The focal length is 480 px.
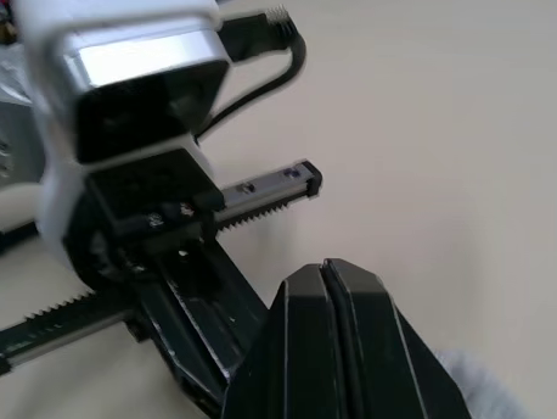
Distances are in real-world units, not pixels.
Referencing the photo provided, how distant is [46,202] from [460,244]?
147mm

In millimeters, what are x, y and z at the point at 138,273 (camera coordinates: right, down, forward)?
(-41, 19, 140)

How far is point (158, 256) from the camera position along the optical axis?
5.49 inches

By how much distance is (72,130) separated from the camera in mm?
118

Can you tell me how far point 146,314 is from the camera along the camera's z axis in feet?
0.426

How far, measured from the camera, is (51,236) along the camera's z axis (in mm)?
153

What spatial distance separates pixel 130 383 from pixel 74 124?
3.72 inches

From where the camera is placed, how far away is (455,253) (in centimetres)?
17.9

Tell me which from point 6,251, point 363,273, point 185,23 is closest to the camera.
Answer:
point 363,273

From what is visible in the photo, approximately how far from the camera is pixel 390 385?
0.061 metres

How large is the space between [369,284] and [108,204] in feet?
0.275

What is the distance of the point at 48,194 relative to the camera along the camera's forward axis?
0.495 ft

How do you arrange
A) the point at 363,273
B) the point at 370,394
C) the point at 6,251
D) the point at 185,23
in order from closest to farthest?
the point at 370,394 → the point at 363,273 → the point at 185,23 → the point at 6,251

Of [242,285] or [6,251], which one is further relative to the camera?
[6,251]

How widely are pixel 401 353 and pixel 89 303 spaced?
4.20 inches

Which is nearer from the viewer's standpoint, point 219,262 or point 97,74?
point 97,74

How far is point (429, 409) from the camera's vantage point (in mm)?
59

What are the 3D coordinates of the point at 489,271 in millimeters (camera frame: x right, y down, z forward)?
(77, 22, 169)

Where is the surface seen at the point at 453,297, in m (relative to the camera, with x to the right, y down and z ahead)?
(0.061, 0.031, 0.162)

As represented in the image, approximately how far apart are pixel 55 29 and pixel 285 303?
0.076m

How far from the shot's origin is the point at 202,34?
0.116m

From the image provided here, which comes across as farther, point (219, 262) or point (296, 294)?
point (219, 262)

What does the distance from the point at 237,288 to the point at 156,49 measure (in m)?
0.067
